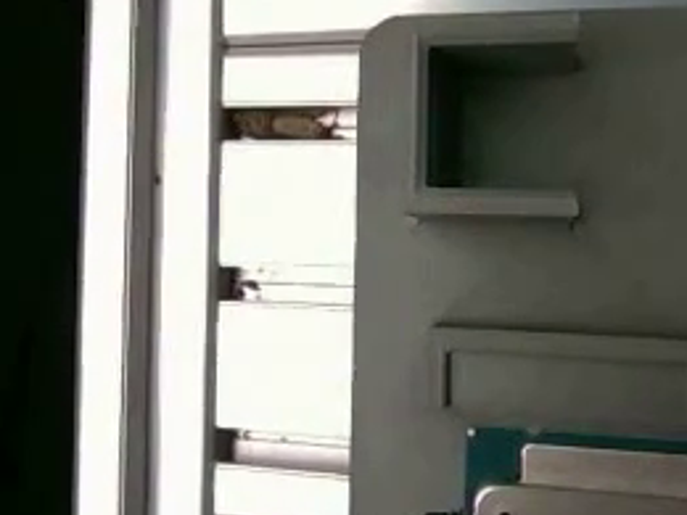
Input: Camera-to-spot at (x=249, y=262) range, in mm?
Output: 247
Input: Does the spot at (x=638, y=212) lie beyond 100 mm of the camera?
Output: yes
Input: Measure the spot at (x=202, y=450) to the spot at (x=27, y=386), straight line. Use mm.
Output: 952
